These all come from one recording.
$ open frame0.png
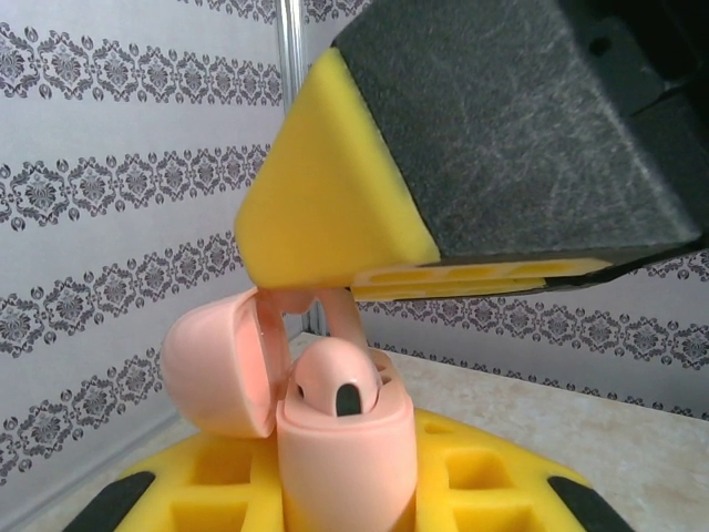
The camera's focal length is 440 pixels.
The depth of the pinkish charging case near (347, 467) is 0.056 m.
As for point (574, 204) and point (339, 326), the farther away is point (339, 326).
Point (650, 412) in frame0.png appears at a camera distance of 0.589 m.
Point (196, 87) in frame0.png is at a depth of 0.640 m.
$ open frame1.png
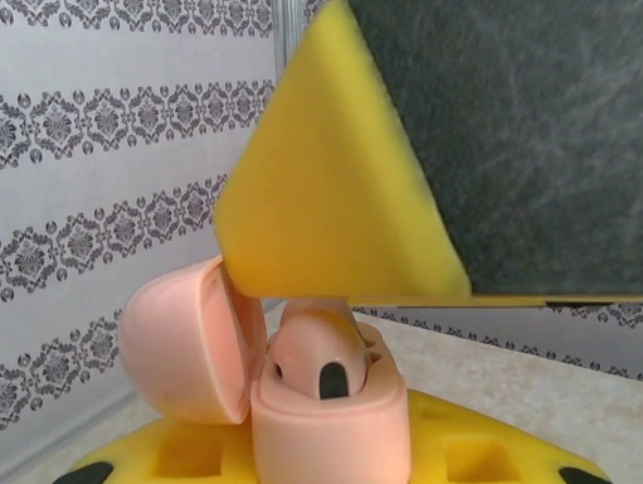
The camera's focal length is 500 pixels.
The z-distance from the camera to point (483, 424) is 0.072 m.
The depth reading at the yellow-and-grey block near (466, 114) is 0.047 m.
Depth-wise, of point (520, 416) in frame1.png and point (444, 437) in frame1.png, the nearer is point (444, 437) in frame1.png.
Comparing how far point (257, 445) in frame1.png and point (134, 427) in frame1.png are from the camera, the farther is point (134, 427) in frame1.png.
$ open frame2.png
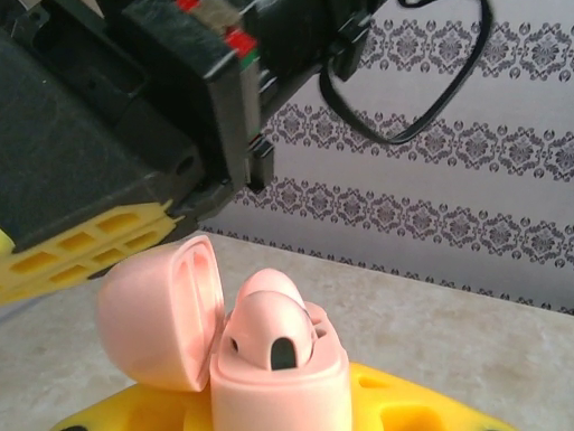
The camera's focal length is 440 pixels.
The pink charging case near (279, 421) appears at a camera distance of 0.056 m.
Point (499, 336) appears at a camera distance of 0.565 m.
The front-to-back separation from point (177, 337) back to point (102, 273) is 0.081 m.
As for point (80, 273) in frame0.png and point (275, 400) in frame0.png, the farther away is point (80, 273) in frame0.png.
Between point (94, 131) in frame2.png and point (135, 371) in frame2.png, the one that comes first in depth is point (135, 371) in frame2.png.
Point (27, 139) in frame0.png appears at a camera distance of 0.461 m.
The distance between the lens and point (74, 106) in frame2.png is 0.102 m.
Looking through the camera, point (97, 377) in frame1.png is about 0.617 m away.
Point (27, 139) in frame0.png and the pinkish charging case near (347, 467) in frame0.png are 0.556 m apart.
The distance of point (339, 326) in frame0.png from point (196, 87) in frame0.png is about 0.665 m.
